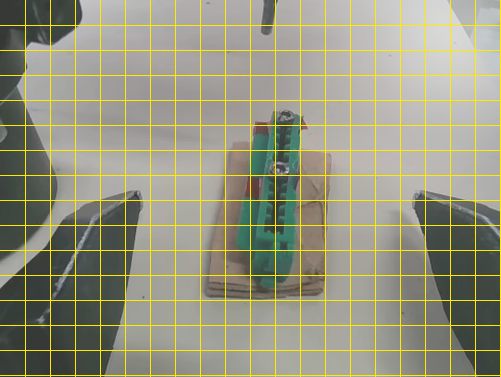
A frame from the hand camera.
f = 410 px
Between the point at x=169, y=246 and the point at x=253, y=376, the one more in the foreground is the point at x=253, y=376.
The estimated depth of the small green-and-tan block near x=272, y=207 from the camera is 9.8 cm.
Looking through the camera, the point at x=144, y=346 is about 8.8 cm away.
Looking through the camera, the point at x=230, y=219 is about 10.5 cm away.
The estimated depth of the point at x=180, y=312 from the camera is 9.3 cm.
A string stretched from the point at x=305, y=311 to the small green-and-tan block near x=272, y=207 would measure 2.5 cm.
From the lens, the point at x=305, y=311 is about 9.4 cm away.
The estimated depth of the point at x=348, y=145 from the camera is 13.3 cm.
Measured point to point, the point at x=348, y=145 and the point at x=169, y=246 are 6.6 cm apart.
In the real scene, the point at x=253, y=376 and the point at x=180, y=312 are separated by 2.1 cm, point to point.
